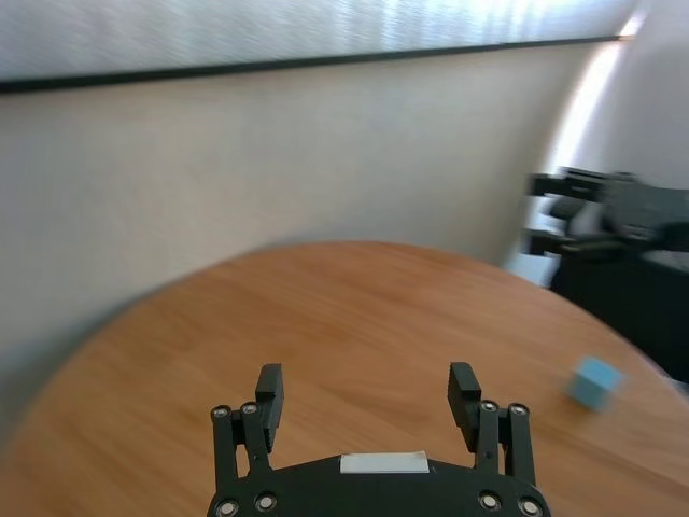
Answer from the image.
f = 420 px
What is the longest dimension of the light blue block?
1.7 inches.
